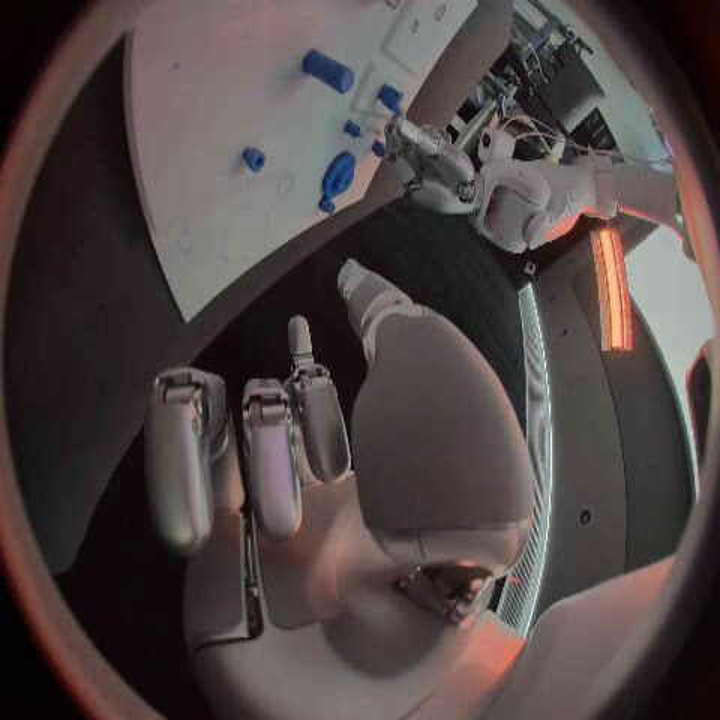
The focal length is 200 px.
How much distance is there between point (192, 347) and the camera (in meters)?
0.224

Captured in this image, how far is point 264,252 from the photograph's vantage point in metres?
0.239

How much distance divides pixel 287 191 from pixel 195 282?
0.412 ft

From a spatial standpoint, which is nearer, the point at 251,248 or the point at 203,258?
the point at 203,258

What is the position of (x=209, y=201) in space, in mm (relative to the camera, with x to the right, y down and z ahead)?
(-108, -95, 111)

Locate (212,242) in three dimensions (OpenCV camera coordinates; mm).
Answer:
(-130, -86, 148)

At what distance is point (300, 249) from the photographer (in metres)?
0.341

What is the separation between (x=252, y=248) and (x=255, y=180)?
8.0 cm

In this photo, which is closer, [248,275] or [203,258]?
[203,258]

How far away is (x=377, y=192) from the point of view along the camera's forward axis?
455 mm

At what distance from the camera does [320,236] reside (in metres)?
0.370

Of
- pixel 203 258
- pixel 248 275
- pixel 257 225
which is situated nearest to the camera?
pixel 203 258

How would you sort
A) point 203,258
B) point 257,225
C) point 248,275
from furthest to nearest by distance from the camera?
point 248,275 > point 257,225 > point 203,258

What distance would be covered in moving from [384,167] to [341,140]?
9.54 inches

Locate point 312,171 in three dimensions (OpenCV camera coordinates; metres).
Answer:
(-0.049, -0.181, 0.201)

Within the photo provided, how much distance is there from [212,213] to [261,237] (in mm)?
91

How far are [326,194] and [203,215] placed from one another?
7.18 inches

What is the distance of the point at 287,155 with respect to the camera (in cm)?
14.9

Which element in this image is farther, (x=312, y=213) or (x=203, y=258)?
(x=312, y=213)

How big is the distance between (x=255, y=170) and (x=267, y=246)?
13.1 cm

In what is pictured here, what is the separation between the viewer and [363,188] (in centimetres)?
36.0

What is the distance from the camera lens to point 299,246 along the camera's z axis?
1.081 feet

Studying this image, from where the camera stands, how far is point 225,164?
0.099 metres
